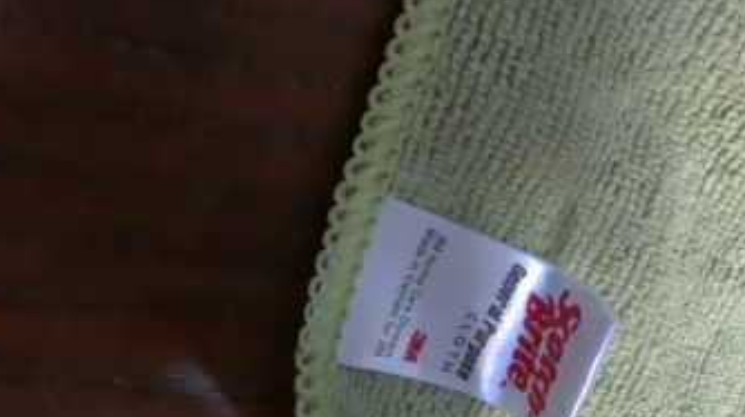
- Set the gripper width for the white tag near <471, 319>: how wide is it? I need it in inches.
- Around 0.8 inches.
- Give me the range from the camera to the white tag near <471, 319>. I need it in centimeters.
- Around 9.9 centimeters.
